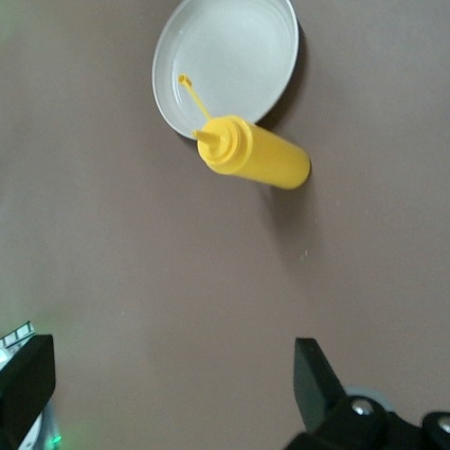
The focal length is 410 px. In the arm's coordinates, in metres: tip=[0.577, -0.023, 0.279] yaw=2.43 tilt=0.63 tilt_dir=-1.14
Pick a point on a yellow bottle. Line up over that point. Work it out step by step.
Yellow bottle: at (238, 148)
Spot straight below the gripper: (351, 288)
Offset right in the image ≈ -0.042 m
Offset up in the image ≈ 0.116 m
Image right, in the arm's axes = (cos(yaw), sin(yaw)) = (cos(2.43), sin(2.43)) = (-0.757, 0.653)
Image up, in the arm's axes = (-sin(yaw), cos(yaw)) = (-0.653, -0.757)
Move = offset right × image right + offset up × image up = -0.042 × (-0.757, 0.653) + 0.116 × (-0.653, -0.757) = (-0.044, -0.115) m
New position = tip + move = (0.577, -0.023) + (-0.044, -0.115) = (0.533, -0.138) m
Distance to move = √((-0.044)² + (-0.115)²) = 0.123 m
Lined up before moving (within 0.02 m)? 0.123 ≥ 0.02, so no
